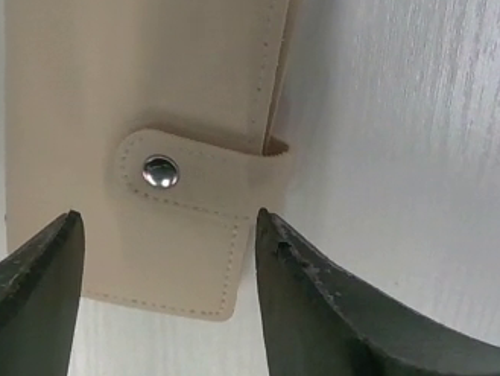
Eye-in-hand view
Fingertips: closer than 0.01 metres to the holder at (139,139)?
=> No.
